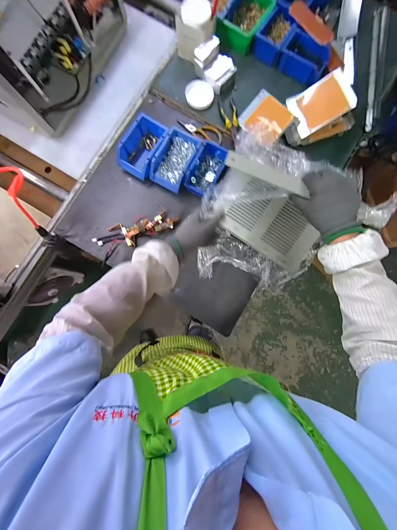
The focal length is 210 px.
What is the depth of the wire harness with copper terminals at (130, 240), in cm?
72.3
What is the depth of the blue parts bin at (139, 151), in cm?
72.2
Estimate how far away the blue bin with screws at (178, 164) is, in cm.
71.8
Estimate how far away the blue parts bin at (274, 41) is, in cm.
76.1
